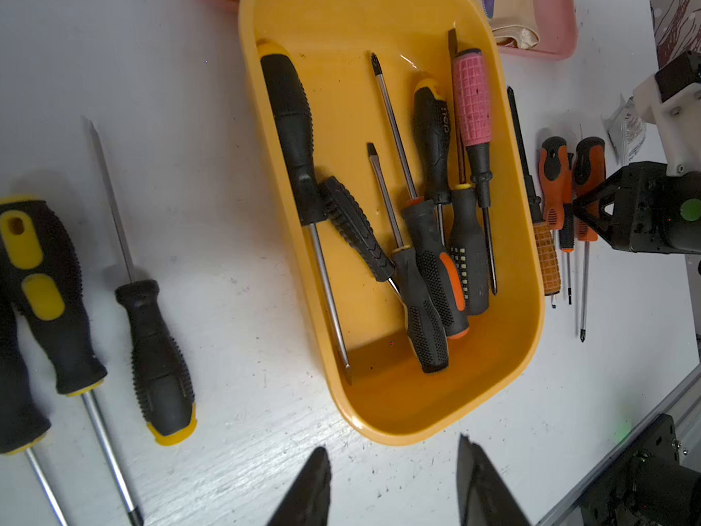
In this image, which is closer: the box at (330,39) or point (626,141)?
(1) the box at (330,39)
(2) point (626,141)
(1) the box at (330,39)
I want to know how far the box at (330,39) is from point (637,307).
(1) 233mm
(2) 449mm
(2) 449mm
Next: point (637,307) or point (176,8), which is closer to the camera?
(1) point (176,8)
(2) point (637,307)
(1) point (176,8)
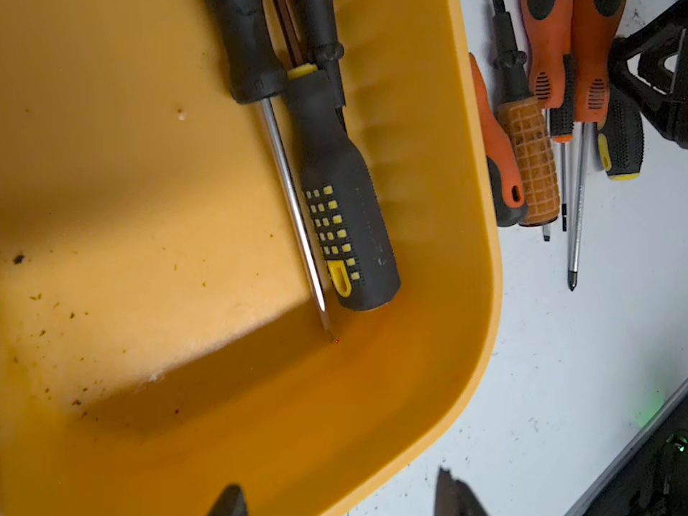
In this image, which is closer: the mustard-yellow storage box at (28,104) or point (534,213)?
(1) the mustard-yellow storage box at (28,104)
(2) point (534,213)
(1) the mustard-yellow storage box at (28,104)
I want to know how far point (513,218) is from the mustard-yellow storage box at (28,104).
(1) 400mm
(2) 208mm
(2) 208mm
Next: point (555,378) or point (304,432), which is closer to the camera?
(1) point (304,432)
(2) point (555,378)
(1) point (304,432)
